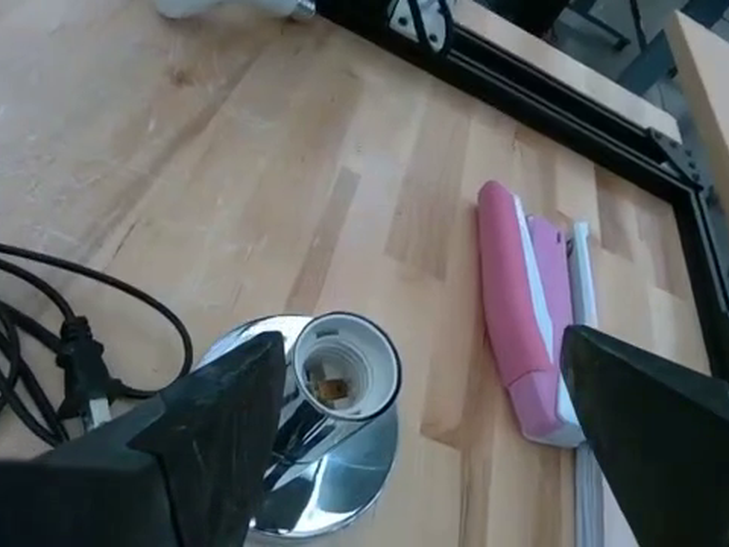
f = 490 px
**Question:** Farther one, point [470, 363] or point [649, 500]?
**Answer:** point [470, 363]

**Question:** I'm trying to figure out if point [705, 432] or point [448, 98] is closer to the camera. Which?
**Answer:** point [705, 432]

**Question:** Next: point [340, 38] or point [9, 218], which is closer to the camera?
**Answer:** point [9, 218]

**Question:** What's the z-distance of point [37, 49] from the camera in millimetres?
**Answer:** 289

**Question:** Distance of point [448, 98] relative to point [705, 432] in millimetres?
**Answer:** 405

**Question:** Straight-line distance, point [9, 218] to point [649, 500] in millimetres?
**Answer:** 268

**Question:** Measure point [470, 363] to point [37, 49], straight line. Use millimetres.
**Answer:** 312

